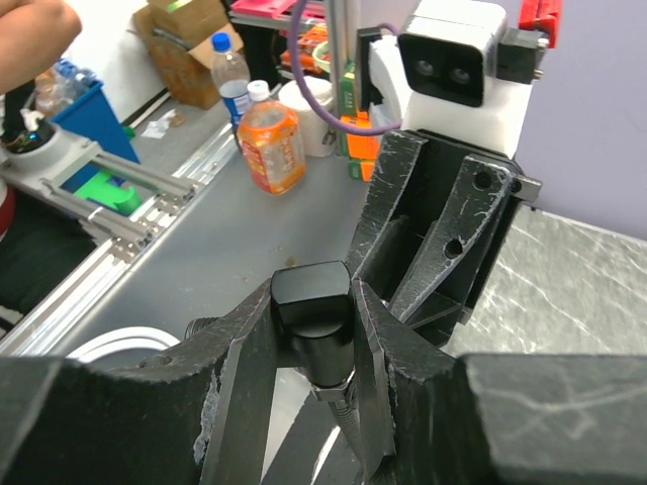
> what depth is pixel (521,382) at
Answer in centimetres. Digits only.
3.2
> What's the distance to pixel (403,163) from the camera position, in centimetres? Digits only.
19.4
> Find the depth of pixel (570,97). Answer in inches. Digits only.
22.1
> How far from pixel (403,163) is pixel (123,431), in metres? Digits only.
0.171
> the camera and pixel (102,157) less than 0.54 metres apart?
no
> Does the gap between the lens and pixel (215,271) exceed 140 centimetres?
no
